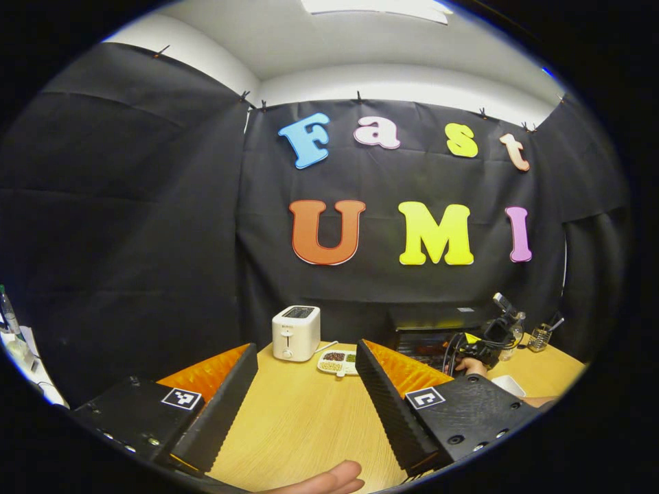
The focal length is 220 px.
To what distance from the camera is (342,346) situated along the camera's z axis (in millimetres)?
697

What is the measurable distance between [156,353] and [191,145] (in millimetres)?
866

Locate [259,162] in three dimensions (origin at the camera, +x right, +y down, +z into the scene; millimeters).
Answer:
(-312, -447, 905)

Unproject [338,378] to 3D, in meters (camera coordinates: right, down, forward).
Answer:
(0.034, 0.397, 0.489)

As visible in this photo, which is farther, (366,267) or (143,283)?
(366,267)

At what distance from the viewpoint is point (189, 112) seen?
1.895ft

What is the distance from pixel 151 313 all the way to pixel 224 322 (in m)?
0.318

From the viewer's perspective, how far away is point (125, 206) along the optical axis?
429 mm

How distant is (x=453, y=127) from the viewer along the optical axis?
867 millimetres

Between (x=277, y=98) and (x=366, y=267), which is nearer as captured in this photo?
(x=366, y=267)

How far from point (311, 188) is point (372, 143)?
381mm

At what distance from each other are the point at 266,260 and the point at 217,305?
0.292 meters

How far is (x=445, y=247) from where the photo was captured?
828 millimetres

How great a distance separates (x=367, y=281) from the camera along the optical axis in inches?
33.00

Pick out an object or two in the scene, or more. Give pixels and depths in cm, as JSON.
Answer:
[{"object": "oven", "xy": [432, 336], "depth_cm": 43.5}, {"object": "counter", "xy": [298, 412], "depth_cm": 33.5}, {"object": "tray", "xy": [338, 361], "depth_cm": 55.7}, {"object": "toaster", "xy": [296, 332], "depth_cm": 56.4}]

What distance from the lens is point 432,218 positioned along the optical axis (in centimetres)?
85.0

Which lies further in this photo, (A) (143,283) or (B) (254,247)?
(B) (254,247)

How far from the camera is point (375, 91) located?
3.107 ft
